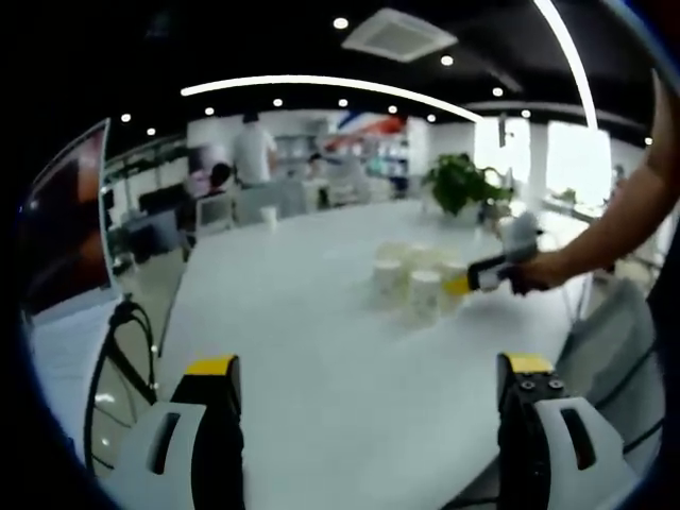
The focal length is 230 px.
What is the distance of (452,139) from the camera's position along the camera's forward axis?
17.316ft

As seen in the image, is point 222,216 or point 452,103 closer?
point 222,216

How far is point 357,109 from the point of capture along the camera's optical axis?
192.96 inches

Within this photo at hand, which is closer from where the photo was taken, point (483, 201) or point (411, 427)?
point (411, 427)

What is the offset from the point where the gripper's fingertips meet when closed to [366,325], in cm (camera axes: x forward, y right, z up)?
(25.1, 0.8, -5.9)

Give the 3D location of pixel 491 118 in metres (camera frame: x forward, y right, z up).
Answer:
(4.112, 3.188, 3.537)

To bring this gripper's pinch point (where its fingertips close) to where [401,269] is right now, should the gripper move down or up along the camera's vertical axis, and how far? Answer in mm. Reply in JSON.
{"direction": "up", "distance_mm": 37}

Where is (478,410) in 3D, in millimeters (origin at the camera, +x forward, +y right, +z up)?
(206, 142, -182)

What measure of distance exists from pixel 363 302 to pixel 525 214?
0.338 meters

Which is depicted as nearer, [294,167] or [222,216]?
[222,216]

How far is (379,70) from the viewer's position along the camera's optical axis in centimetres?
321.7

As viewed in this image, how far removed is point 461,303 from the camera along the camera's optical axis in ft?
1.370

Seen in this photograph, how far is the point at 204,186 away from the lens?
7.538ft

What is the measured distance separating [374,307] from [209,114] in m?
5.256

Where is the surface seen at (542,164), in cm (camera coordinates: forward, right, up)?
(347.2, 396.4, 214.4)

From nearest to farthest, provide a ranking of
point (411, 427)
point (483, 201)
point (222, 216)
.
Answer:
point (411, 427) → point (483, 201) → point (222, 216)

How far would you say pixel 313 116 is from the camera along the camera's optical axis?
4.511 m

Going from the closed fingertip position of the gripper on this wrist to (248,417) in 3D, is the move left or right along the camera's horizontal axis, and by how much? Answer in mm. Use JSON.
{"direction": "left", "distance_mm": 139}

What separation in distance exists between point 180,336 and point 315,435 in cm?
33.1

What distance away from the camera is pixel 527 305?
0.386 meters

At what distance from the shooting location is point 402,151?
5.691 m

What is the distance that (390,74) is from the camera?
11.077 ft

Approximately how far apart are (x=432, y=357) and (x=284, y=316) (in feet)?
0.891

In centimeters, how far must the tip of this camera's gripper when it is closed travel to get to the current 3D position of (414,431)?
16.8

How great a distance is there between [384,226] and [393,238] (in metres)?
0.164

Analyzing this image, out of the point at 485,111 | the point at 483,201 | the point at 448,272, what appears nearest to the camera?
the point at 448,272

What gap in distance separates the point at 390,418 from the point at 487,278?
0.859ft
